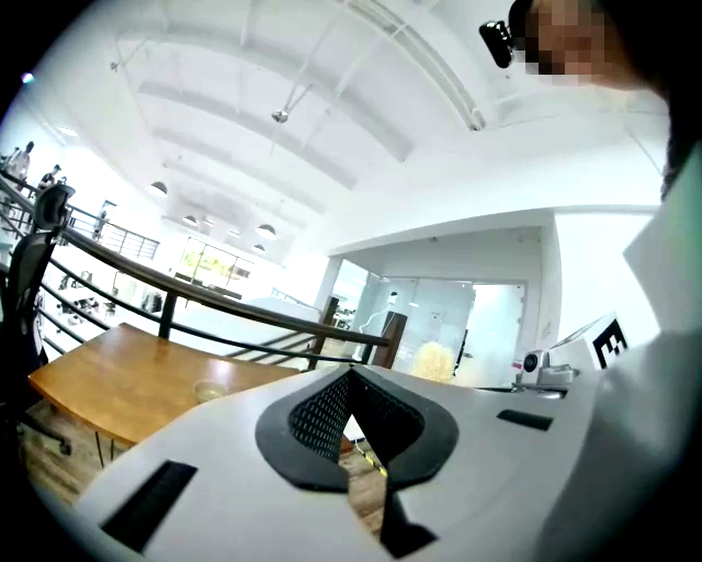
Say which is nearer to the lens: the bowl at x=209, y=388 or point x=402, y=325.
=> bowl at x=209, y=388
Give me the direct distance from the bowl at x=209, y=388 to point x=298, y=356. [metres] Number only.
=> 0.65
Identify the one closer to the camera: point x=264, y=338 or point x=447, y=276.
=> point x=264, y=338
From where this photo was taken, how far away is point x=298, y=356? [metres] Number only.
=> 1.04
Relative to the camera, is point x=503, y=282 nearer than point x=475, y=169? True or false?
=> false
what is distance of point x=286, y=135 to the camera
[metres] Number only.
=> 2.51
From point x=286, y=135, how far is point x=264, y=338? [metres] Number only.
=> 3.70
